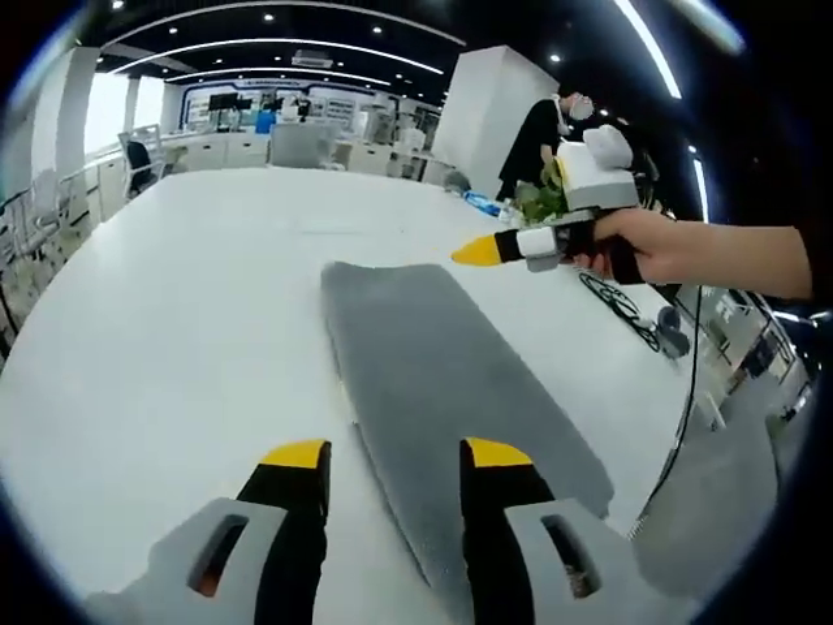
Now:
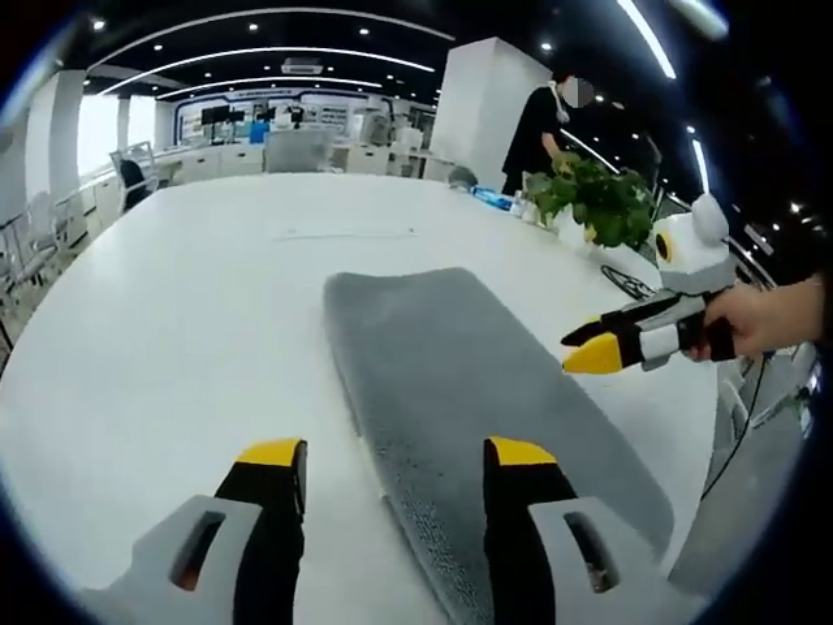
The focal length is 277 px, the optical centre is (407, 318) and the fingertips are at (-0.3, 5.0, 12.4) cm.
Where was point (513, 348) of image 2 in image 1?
[478, 341]
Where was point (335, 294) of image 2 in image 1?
[331, 284]
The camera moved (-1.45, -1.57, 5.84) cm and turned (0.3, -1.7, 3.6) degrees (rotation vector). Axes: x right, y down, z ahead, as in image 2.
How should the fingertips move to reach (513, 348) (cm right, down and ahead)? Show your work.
Same point in image 1: (478, 341)
Lens distortion: too large to triangulate
Estimated depth ≈ 24.8 cm
Right of the camera ≈ 10.0 cm
Down from the camera ≈ 2.8 cm
Offset = (right, down, depth) - fingertips = (10.0, 2.8, 24.8) - (-0.3, 5.0, 12.4) = (10.3, -2.2, 12.4) cm
Between the fingers? no
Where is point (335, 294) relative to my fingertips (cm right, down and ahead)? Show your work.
Same point in image 1: (331, 284)
Lens distortion: small
Without the rotation = (331, 284) rotated by (-0.3, 1.7, -3.6) degrees = (338, 290)
Disparity in y = 290 - 294 = -4 px, too small to triangulate
Estimated depth ≈ 25.8 cm
Right of the camera ≈ -6.9 cm
Down from the camera ≈ -2.2 cm
Offset = (right, down, depth) - fingertips = (-6.9, -2.2, 25.8) - (-0.3, 5.0, 12.4) = (-6.6, -7.2, 13.4) cm
Between the fingers? no
